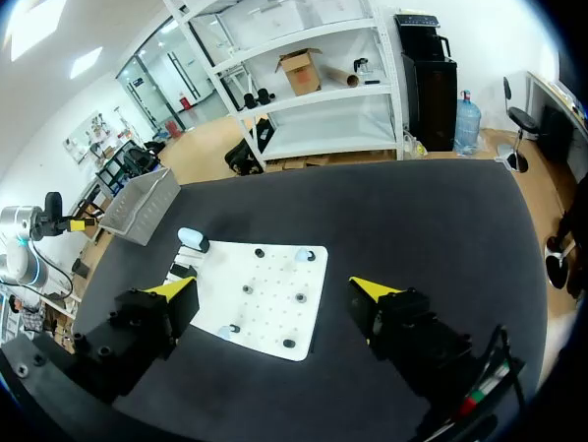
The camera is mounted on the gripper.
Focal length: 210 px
(1) For my depth test, please say which of the surface at <297, 44> and the case at pixel <194, 239> is the farther object. Reply in plain English.
Solution: The surface at <297, 44> is farther.
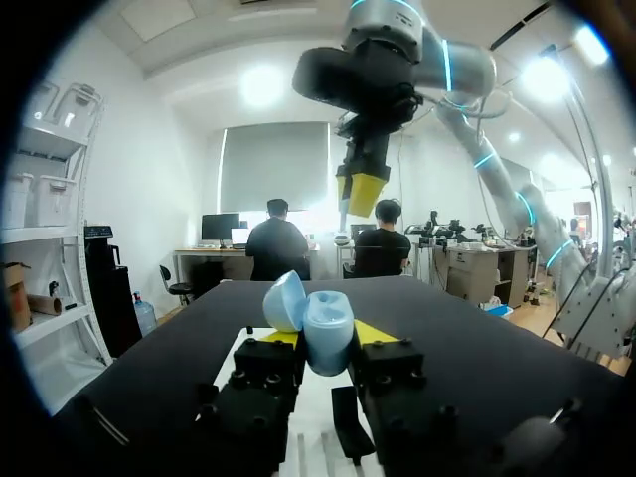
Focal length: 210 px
(2) For my depth test, please say which of the open case at pixel <327, 344> and the surface at <469, 190> is the farther object. Reply in plain English.
Solution: The surface at <469, 190> is farther.
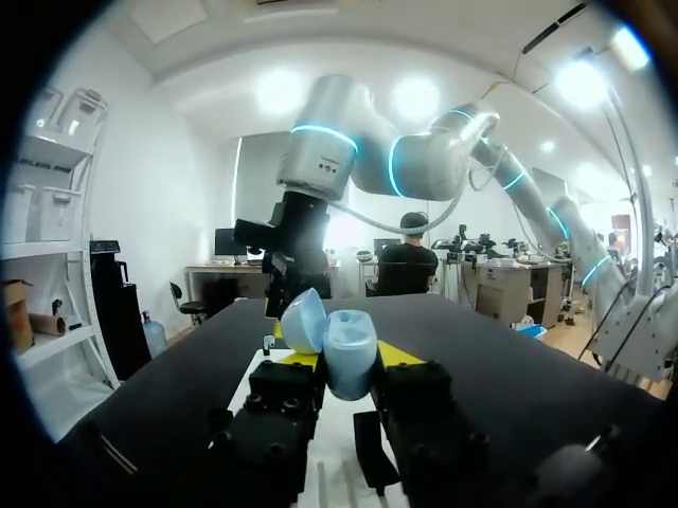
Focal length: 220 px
(3) For my depth test, please say which of the surface at <402, 326> and the pale blue plastic earbud case at pixel <345, 355> is the farther object. Reply in plain English.
Solution: The surface at <402, 326> is farther.
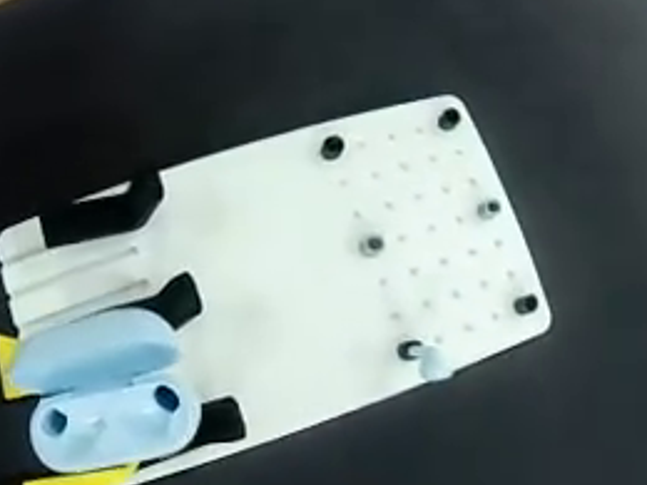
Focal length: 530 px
(4) For my depth test, please say which of the open earbud case at pixel <108, 404> and the black stands at pixel <100, 215> is the farther object. Reply in plain English.
Solution: The black stands is farther.
